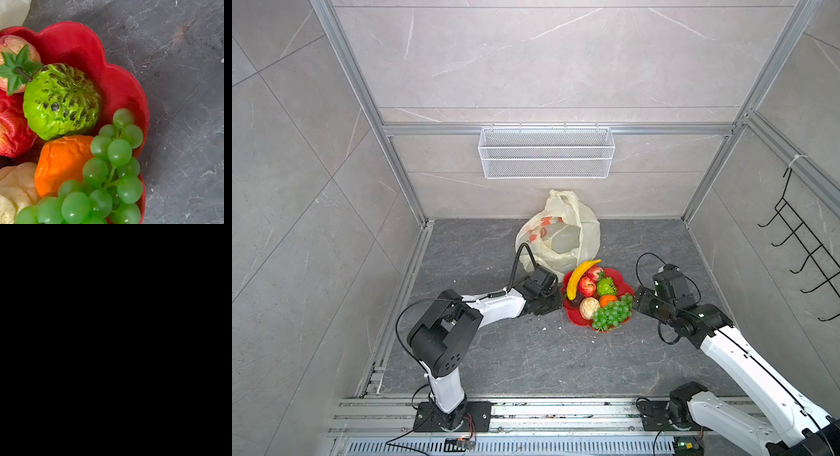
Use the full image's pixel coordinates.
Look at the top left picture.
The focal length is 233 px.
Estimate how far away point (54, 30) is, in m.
0.238
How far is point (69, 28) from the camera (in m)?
0.236
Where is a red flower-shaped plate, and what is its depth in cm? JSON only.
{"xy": [76, 42], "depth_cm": 24.5}
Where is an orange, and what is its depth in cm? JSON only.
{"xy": [62, 161], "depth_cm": 19.3}
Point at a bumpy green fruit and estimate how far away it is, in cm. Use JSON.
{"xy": [62, 100], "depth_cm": 20.5}
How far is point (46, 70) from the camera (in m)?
0.213
